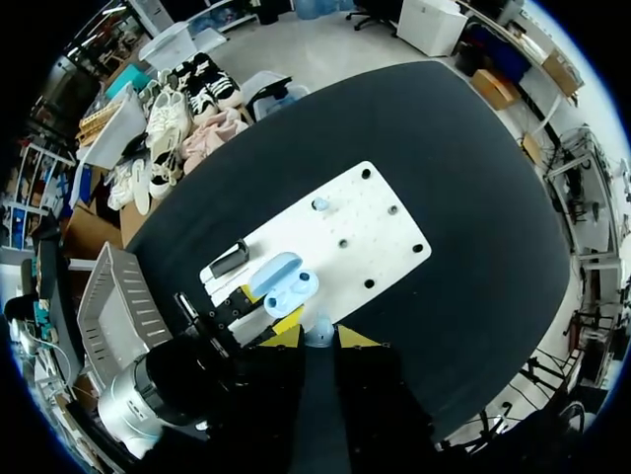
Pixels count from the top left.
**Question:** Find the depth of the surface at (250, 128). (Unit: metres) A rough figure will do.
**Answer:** ~0.30 m

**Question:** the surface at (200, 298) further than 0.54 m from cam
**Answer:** No

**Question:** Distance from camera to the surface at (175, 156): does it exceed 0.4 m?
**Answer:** Yes

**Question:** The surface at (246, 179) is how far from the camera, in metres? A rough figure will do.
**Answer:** ~0.29 m

